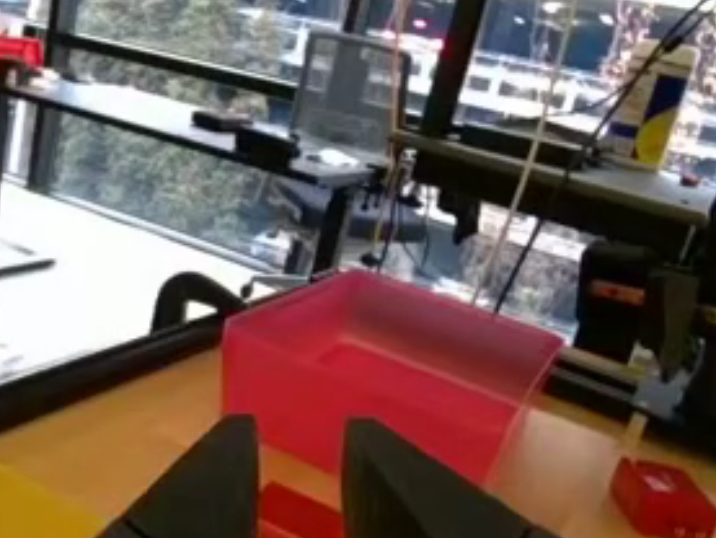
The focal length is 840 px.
**Question:** Estimate depth: pixel (350, 239). Give it in m. Digits only.
**Answer:** 2.57

**Question:** Tell me the distance from the camera to pixel (285, 11). Give it in m. Digits only.
**Answer:** 3.57

**Question:** How far into the scene is pixel (52, 228), counting from the camera in m? Digits only.
**Answer:** 3.60

**Question:** Work out how much farther pixel (104, 32) lies from the camera than pixel (342, 47) does. Give it in m. Digits only.
**Answer:** 0.61

**Question:** which one closer to camera, pixel (549, 27) or pixel (280, 314)?
**Answer:** pixel (280, 314)

